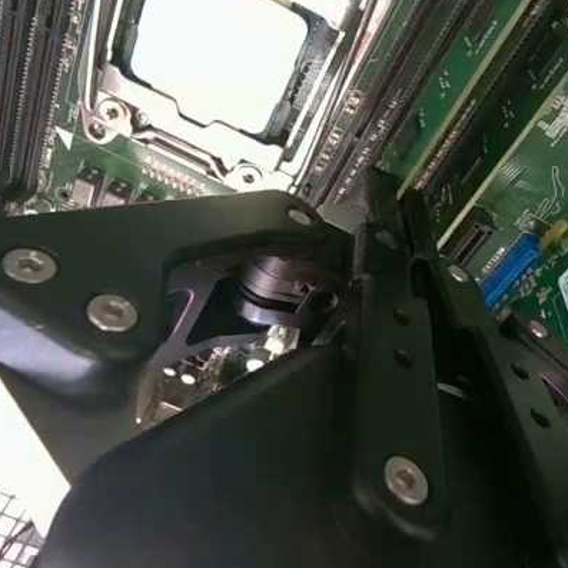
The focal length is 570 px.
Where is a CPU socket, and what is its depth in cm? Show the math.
Pixel: (251, 9)
Edge pixels: (108, 16), (363, 56)
Size in pixels = √((363 - 108)² + (56 - 16)²) = 258 px
True size ≈ 7.3 cm
Depth = focal length · true size / size in pixels = 570 · 7.3 / 258 = 16.1 cm
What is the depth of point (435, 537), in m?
0.061
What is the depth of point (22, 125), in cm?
18.5
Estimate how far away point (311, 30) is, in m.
0.154
